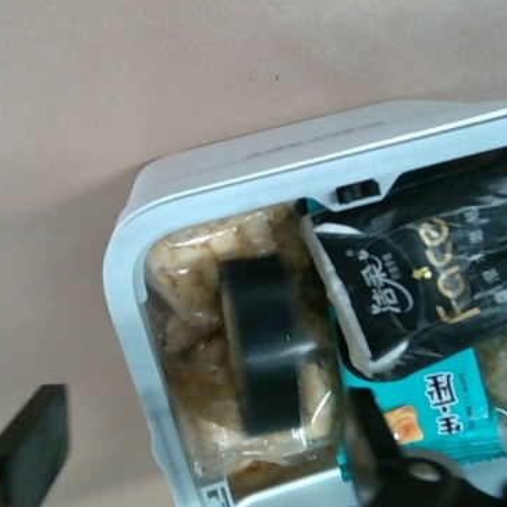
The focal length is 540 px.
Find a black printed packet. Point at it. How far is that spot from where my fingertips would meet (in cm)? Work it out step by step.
Where the fingertips would meet: at (205, 427), depth ≈ 16.4 cm
Black printed packet: at (435, 269), depth ≈ 15.5 cm
Forward = object depth - fingertip depth = 15.5 - 16.4 = -0.9 cm
Right of the fingertips ≈ 6.7 cm
Down from the fingertips ≈ -4.9 cm
Distance = √(forward² + right² + down²) = √((-0.9)² + 6.7² + (-4.9)²) = 8.3 cm
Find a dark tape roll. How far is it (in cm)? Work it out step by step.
Location: (268, 343)
Opposite edges: (257, 258), (281, 429)
Size in pixels = √((281 - 257)² + (429 - 258)²) = 173 px
Real size ≈ 5.5 cm
Distance = focal length × real size / size in pixels = 540 × 5.5 / 173 = 17.2 cm
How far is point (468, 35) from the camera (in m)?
0.256
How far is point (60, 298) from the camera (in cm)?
26.6
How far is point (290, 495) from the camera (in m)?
0.200
